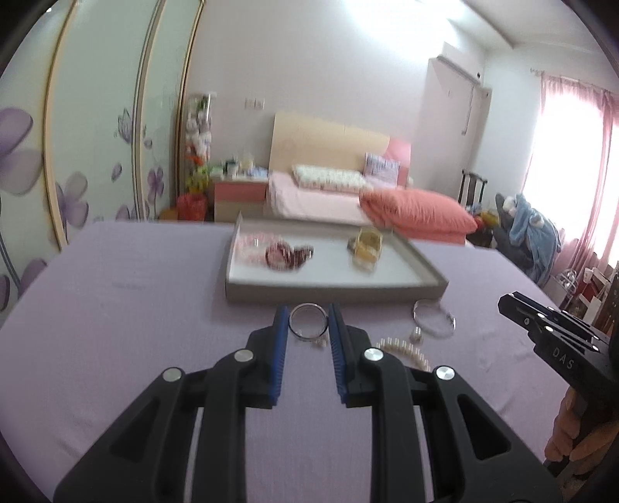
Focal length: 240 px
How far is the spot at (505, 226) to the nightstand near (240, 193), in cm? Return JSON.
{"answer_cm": 242.1}
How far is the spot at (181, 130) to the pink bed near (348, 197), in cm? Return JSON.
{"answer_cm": 160.9}
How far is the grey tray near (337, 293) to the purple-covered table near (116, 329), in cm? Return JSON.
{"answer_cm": 27.1}
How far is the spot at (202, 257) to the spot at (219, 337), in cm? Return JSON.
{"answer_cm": 16.1}
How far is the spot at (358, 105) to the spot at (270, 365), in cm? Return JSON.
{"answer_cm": 250.1}
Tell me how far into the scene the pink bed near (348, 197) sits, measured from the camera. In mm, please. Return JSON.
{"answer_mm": 1869}
